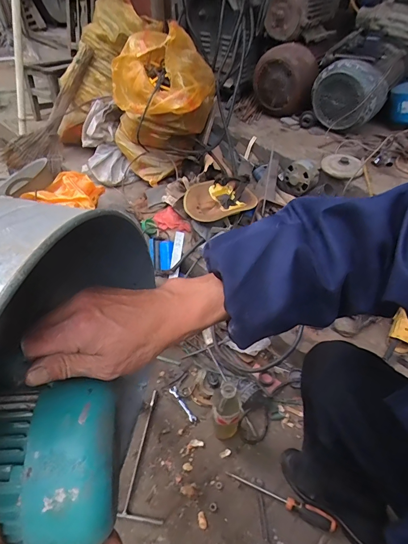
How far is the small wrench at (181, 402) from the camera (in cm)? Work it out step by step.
Opposite edges: (171, 387), (196, 423)
True size across the line of sight: about 12.2 cm
Apparent size = sqrt((196 - 171)^2 + (423 - 387)^2) = 44 px
Focal length: about 350 px
Depth = focal length * true size / apparent size = 350 * 12.2 / 44 = 97.0 cm
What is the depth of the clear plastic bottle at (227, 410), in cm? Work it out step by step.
Opposite edges: (227, 381), (227, 439)
True size across the line of sight: about 14.3 cm
Apparent size = 439 - 381 = 58 px
Depth = focal length * true size / apparent size = 350 * 14.3 / 58 = 86.3 cm
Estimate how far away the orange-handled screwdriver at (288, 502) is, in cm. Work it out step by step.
Opposite edges: (226, 473), (337, 528)
True size across the line of sight: about 28.1 cm
Apparent size = sqrt((337 - 226)^2 + (528 - 473)^2) = 124 px
Depth = focal length * true size / apparent size = 350 * 28.1 / 124 = 79.3 cm
